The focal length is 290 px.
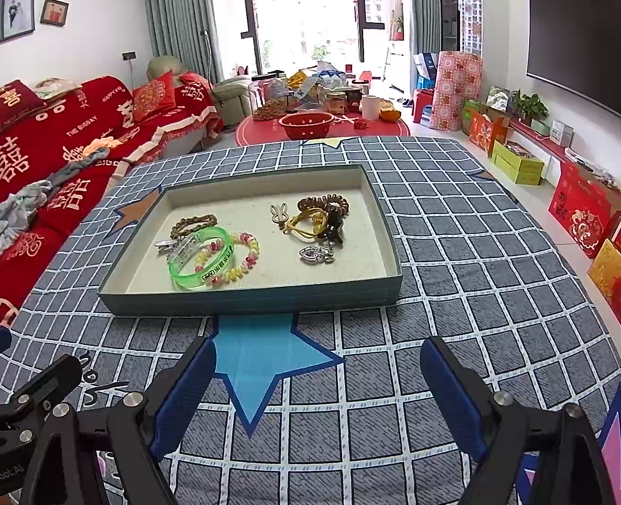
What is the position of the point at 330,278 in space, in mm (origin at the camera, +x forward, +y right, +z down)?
(263, 19, 24)

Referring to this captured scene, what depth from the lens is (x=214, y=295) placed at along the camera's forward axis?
0.727ft

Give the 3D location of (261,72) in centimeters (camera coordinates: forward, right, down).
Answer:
(398.5, -81.2, -297.4)

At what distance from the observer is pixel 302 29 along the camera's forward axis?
138.43 inches

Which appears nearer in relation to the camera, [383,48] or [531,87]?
[531,87]

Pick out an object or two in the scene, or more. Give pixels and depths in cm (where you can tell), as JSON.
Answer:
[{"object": "green bangle", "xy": [200, 258]}, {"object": "brown bead coil", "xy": [324, 202], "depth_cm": 34.1}, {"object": "silver charm", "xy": [317, 255], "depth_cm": 28.1}, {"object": "shallow grey-green tray", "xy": [249, 302], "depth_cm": 22.7}, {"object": "dark screen", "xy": [611, 34]}, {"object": "brown braided bracelet", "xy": [193, 225]}]

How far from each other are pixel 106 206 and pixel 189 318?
392 millimetres

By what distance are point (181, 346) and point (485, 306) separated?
0.892 feet

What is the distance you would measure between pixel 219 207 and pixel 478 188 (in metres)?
0.383

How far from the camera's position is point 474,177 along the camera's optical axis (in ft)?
1.323

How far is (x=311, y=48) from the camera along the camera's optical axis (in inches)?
146.61

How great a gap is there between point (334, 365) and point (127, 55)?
11.139 feet

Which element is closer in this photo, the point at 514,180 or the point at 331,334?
the point at 331,334

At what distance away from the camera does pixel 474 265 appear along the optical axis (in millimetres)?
259

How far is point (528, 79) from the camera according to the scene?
152.3cm

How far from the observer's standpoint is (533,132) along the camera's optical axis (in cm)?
145.8

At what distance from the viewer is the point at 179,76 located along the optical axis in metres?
2.131

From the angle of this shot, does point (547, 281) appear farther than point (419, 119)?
No
